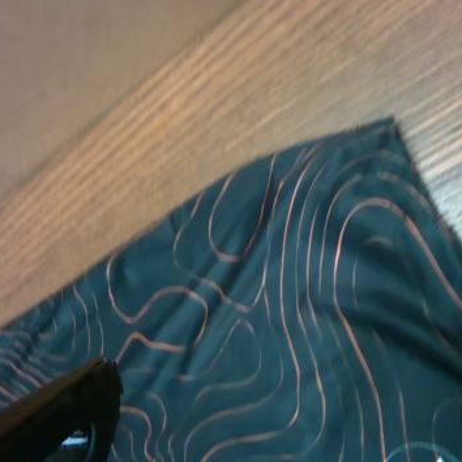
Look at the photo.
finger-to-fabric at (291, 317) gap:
148 mm.
